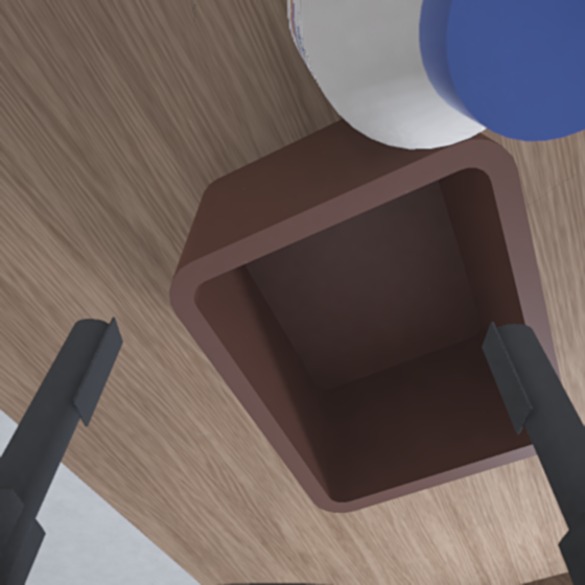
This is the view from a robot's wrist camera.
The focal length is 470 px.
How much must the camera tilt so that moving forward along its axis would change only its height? ~32°.
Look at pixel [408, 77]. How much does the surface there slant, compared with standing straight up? ~26°.
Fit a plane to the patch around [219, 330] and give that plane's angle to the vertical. ~1°.
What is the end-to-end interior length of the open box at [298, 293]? ~5.8 in.
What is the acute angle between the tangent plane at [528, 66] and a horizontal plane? ~0°.
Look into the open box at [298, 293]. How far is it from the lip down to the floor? ~3.3 in.
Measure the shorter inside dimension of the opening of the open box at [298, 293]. ~4.4 in.
